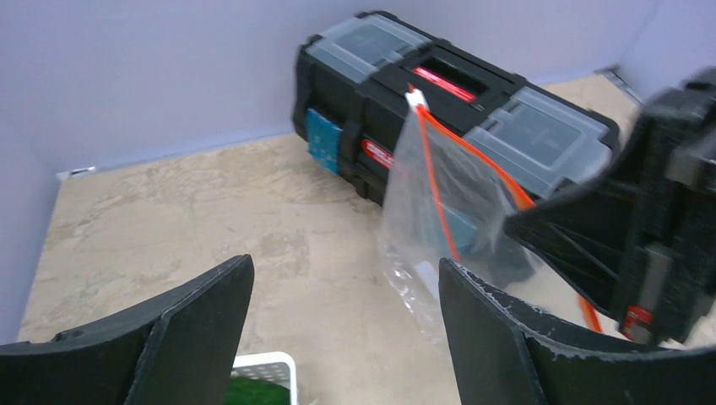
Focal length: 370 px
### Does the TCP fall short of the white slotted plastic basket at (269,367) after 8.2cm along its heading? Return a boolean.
False

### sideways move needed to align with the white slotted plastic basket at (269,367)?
9.0cm left, more or less.

